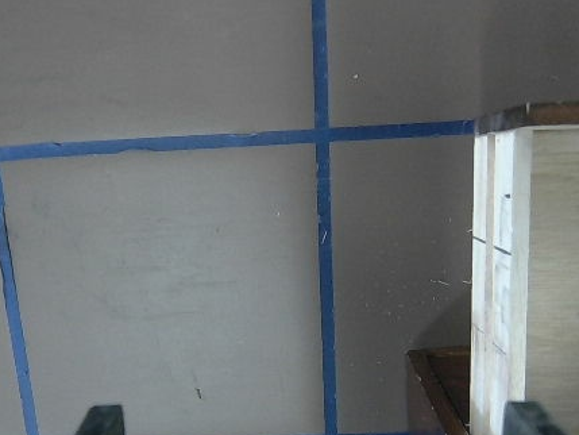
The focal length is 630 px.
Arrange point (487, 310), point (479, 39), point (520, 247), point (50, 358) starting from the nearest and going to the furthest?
point (520, 247) < point (487, 310) < point (479, 39) < point (50, 358)

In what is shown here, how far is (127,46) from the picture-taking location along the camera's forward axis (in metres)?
0.438

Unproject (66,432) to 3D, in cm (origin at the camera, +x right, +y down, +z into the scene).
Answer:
(-17.8, 17.2, 48.9)

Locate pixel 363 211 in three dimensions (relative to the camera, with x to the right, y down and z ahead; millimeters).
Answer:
(53, -4, 458)

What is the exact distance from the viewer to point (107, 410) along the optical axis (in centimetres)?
13.8

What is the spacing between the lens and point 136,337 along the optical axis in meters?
0.475

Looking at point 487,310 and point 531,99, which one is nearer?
point 487,310

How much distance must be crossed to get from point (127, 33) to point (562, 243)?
30.7cm

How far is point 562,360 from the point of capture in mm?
347

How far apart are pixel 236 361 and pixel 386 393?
118mm

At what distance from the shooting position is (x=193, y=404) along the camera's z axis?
484mm

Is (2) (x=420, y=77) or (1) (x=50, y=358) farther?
(1) (x=50, y=358)

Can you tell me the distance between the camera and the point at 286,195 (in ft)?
1.496

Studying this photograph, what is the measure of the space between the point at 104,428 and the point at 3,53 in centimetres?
38.5

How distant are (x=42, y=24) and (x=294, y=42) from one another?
0.173 metres

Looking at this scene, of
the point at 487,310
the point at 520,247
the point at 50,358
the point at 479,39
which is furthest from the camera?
the point at 50,358

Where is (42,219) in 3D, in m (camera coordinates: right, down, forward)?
(-0.182, 0.001, 0.459)

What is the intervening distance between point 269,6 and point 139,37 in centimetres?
9.1

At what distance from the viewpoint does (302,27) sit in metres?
0.436

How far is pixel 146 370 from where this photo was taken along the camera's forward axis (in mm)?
479

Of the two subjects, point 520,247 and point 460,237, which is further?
point 460,237

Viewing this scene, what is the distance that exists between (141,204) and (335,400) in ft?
0.688

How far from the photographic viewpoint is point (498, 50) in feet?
1.442
